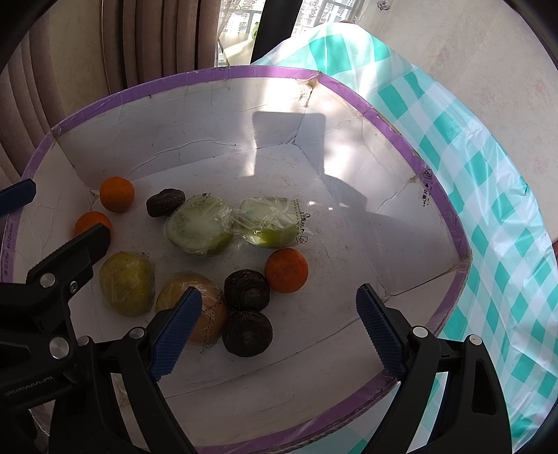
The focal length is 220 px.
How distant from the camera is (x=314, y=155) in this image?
266mm

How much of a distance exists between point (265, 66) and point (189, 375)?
0.30m

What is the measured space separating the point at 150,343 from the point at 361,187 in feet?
0.74

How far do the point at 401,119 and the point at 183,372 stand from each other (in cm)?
45.5

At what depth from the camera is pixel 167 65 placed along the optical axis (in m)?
0.44

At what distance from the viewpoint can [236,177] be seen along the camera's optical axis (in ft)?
0.81

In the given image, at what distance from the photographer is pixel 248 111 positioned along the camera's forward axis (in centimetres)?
21.7

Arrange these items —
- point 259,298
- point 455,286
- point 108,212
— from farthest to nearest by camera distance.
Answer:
point 108,212, point 259,298, point 455,286

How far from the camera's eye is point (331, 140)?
232 mm

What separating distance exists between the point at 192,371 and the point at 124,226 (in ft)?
0.54

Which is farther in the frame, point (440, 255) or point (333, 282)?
point (333, 282)

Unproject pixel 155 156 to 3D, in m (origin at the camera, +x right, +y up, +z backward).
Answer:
(-0.148, 0.088, -0.211)

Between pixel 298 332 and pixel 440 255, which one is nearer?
pixel 440 255

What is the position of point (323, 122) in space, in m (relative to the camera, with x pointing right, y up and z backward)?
(0.051, 0.130, -0.230)

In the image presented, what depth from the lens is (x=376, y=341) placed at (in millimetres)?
82

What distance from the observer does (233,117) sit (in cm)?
21.6

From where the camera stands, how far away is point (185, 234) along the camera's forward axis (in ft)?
0.55
